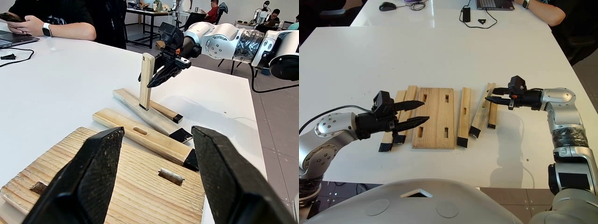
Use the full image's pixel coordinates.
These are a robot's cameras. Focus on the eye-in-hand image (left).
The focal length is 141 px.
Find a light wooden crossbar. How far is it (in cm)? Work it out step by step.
Position in the image: (146, 79)
Edge pixels: (143, 108), (149, 53)
Size in pixels = √((149 - 143)² + (108 - 53)²) = 55 px
Actual size ≈ 11.6 cm
Distance from the camera = focal length · actual size / size in pixels = 141 · 11.6 / 55 = 29.7 cm
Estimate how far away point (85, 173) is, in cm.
5.5
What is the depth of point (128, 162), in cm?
21.4
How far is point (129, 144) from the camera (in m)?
0.240
